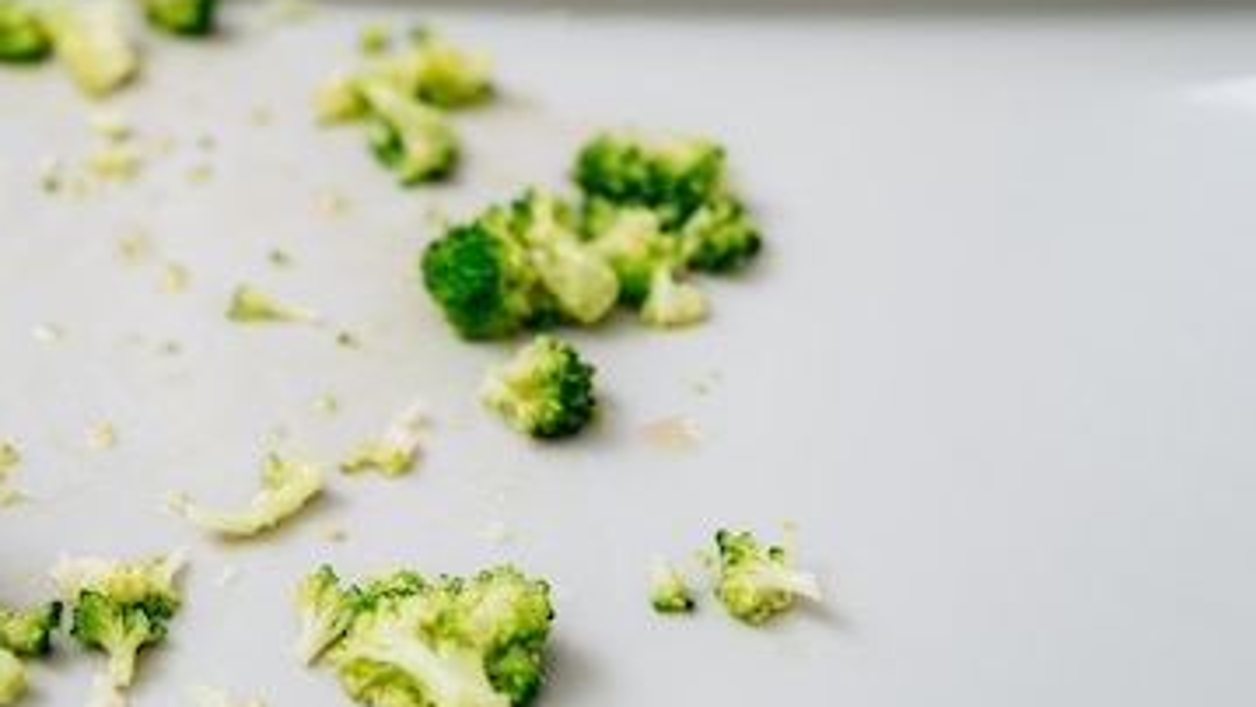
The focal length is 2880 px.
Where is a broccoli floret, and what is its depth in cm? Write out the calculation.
Position in the image: (435, 649)
Endpoints: (306, 621), (540, 670)
Apparent size = sqrt((540 - 306)^2 + (670 - 621)^2) = 239 px
Physical size: about 3.1 cm
Distance = focal length * physical size / apparent size = 2880 * 3.1 / 239 = 37.4 cm
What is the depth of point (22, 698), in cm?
37.4
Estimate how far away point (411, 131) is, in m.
0.468
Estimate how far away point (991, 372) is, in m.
0.422
